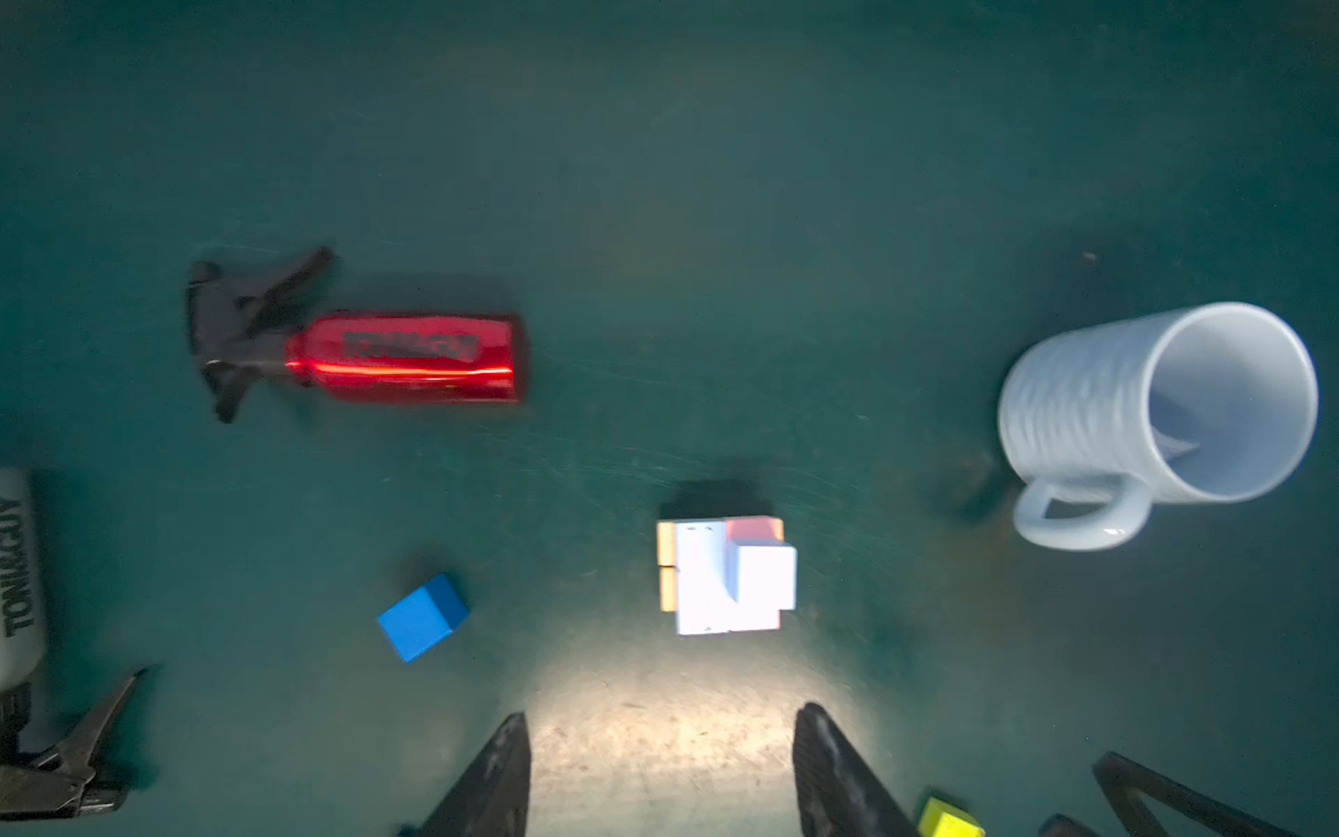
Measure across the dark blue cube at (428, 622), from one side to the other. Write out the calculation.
Actual size: about 3.0 cm
Edge pixels: (409, 594), (441, 641)
Size in the image = sqrt((441 - 409)^2 + (641 - 594)^2) = 57 px
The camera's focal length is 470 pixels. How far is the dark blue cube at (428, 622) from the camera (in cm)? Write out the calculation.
Distance from the camera = focal length * actual size / size in the image = 470 * 3.0 / 57 = 24.7 cm
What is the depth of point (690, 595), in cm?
26.7
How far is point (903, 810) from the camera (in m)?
0.306
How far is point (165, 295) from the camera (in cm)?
27.6
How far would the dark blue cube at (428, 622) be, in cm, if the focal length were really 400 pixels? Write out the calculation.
Distance from the camera = focal length * actual size / size in the image = 400 * 3.0 / 57 = 21.1 cm
